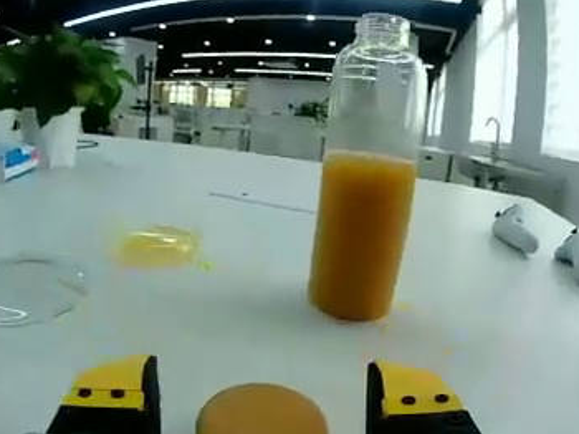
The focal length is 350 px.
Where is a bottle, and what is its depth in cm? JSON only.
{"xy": [376, 123], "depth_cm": 20.6}
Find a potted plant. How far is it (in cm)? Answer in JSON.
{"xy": [60, 73], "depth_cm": 57.8}
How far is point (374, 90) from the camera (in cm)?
20.4
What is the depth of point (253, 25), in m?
4.74
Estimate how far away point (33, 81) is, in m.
0.55
